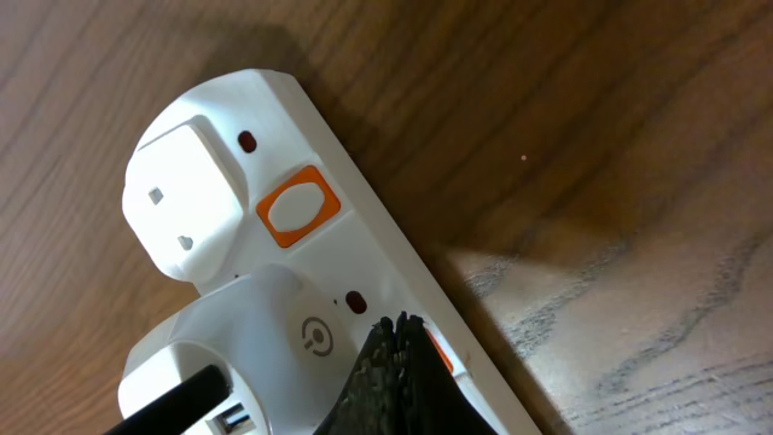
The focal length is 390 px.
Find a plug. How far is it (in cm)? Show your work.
Location: (184, 210)
Endpoints: (146, 145), (219, 269)
Span in the image = √((219 − 146)² + (269 − 145)²) = 144 px
True span ≈ 4.6 cm
Depth = focal length × true span / span in the image = 390 × 4.6 / 144 = 12.5 cm
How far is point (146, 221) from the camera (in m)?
0.131
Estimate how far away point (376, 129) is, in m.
0.124
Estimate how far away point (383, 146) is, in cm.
12.4
